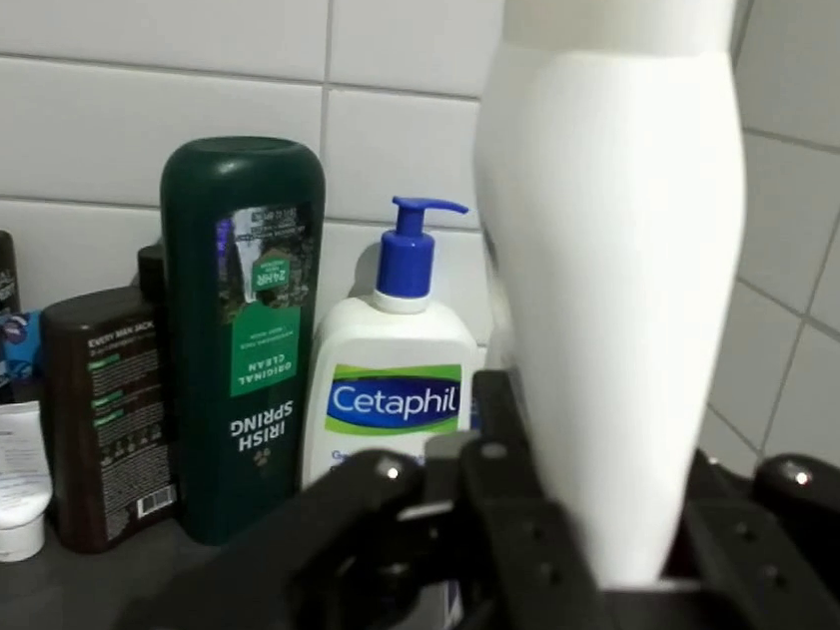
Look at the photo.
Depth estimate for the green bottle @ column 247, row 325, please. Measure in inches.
14.8 in
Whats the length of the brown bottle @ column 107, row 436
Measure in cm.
14.4 cm
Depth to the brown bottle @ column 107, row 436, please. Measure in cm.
39.0 cm
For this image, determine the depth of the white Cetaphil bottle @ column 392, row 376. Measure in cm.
40.4 cm
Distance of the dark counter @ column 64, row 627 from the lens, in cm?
36.6 cm
